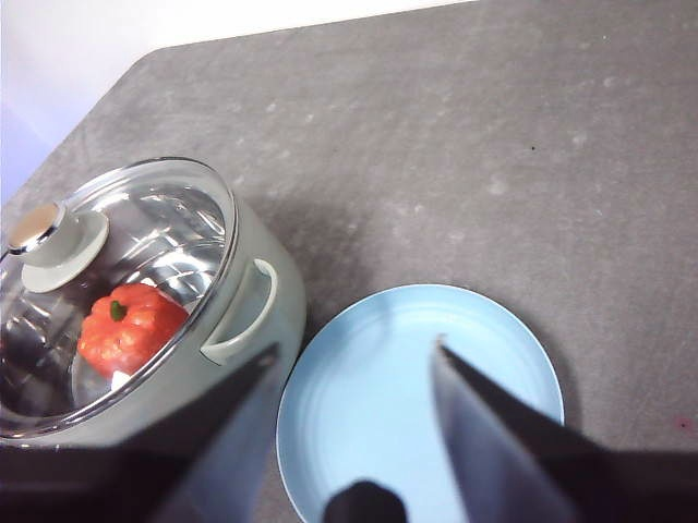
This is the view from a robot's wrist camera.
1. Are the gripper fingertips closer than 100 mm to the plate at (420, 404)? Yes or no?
no
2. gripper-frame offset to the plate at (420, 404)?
right by 47 mm; down by 158 mm; forward by 183 mm
